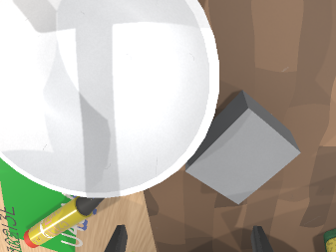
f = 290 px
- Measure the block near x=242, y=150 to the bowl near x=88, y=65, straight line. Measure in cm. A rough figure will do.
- 7 centimetres
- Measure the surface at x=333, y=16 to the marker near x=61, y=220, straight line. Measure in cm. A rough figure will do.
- 17 centimetres
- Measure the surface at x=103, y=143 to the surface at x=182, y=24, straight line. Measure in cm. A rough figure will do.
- 6 centimetres
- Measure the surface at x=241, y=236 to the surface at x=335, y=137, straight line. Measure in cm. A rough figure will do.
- 8 centimetres
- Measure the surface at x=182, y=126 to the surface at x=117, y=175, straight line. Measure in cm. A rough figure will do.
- 4 centimetres
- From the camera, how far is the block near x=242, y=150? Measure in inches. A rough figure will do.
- About 4 inches from the camera.
